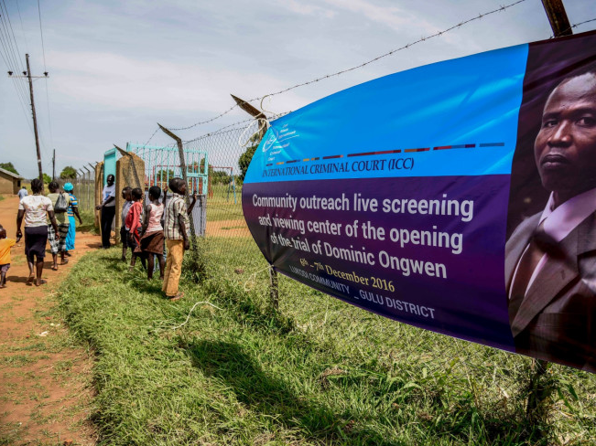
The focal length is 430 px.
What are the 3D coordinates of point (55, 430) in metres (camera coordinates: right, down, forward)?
(-1.63, 1.40, 2.92)

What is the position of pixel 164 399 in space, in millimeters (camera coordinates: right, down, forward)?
(-939, 1247, 3029)

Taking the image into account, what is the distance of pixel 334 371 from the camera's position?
3.22 metres

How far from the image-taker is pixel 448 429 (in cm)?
247

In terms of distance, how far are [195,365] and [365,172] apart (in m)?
2.28

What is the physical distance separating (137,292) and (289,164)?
3.58 metres

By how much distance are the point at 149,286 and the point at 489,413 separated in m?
4.93

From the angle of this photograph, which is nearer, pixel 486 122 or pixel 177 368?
pixel 486 122

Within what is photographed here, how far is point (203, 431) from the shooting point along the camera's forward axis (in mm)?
2663

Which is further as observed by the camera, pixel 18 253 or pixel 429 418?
pixel 18 253

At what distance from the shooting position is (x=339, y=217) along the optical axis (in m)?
2.58

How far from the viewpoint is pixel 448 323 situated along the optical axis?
2.00m

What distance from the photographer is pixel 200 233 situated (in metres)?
9.95

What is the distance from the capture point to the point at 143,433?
2.67 meters

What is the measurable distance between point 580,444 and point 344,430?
1.26 metres

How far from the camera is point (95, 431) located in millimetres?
2892

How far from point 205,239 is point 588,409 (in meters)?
5.18

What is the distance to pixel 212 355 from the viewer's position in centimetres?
373

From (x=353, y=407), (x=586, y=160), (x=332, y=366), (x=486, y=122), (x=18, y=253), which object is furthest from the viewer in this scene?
(x=18, y=253)

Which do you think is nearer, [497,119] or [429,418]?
[497,119]

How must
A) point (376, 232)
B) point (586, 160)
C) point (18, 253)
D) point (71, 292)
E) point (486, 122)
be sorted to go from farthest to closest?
point (18, 253) > point (71, 292) > point (376, 232) > point (486, 122) > point (586, 160)

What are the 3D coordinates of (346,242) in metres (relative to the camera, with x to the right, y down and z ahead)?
(0.29, 0.12, 2.53)

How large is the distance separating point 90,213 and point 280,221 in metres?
19.3
